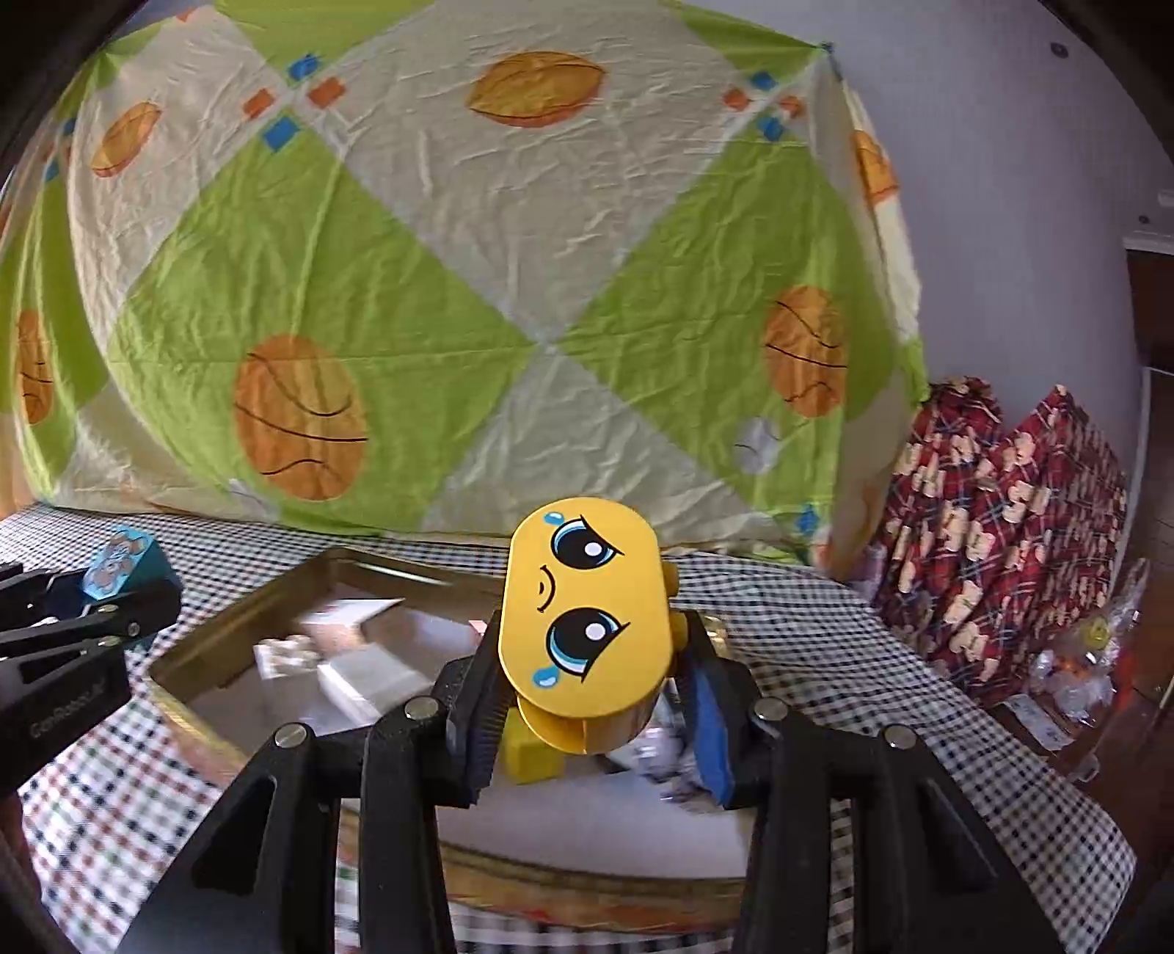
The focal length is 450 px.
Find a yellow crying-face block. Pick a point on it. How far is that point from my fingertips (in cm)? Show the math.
Where the fingertips would meet: at (595, 629), depth ≈ 12.9 cm
Yellow crying-face block: at (585, 634), depth ≈ 9.5 cm
Ahead = object depth - fingertip depth = 9.5 - 12.9 = -3.4 cm
Right of the fingertips ≈ -0.3 cm
Down from the fingertips ≈ -0.9 cm
Total distance = √(ahead² + right² + down²) = √((-3.4)² + (-0.3)² + (-0.9)²) = 3.5 cm
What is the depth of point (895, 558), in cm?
55.6
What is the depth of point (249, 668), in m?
0.206
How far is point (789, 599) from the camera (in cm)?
42.1
